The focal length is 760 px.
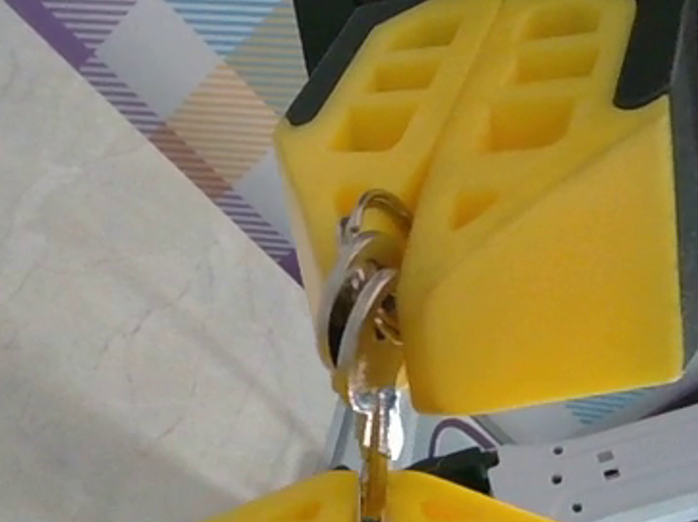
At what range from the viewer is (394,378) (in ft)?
0.26

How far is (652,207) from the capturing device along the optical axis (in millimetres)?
78

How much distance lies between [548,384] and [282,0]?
0.61 metres

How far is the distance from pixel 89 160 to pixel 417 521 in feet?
1.82

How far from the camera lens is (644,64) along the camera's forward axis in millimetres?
84

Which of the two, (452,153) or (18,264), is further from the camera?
(18,264)

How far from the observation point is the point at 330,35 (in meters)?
0.14

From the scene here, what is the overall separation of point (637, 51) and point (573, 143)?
1.8cm

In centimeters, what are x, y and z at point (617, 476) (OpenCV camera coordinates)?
(14.5, 11.6, 40.8)

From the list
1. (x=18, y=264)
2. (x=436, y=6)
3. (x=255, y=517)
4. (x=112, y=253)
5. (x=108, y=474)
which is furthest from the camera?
(x=112, y=253)

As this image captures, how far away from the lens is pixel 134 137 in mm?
641

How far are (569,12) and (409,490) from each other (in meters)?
0.07

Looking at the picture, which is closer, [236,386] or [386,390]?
[386,390]

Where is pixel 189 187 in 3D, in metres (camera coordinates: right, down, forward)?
(-0.138, -0.064, 0.659)

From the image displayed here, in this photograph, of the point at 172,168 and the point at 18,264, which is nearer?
the point at 18,264

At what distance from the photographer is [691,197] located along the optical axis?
3.40 inches

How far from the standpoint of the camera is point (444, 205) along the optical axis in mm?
79

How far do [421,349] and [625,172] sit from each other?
2.7 centimetres

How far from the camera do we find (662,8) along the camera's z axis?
0.304 ft

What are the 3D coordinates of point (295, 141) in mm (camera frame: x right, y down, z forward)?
(-7, -16, 98)

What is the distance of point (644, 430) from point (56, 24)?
0.59 metres

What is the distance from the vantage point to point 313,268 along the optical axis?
0.09 m

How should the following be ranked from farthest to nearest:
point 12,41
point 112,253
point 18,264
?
1. point 12,41
2. point 112,253
3. point 18,264
